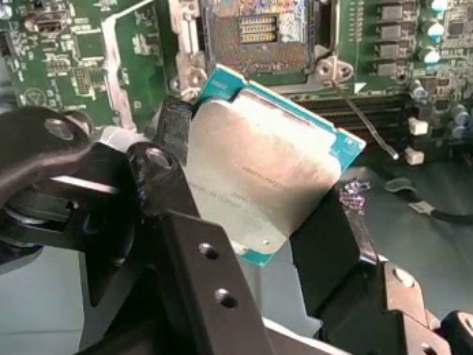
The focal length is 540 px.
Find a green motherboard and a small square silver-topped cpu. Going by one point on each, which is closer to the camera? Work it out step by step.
Green motherboard: at (55, 49), depth ≈ 29.9 cm
Small square silver-topped cpu: at (252, 180), depth ≈ 14.5 cm
Comparison: 14.5 < 29.9
Closer: small square silver-topped cpu
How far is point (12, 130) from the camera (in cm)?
9.6
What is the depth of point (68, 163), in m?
0.10
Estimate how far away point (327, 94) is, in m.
0.31
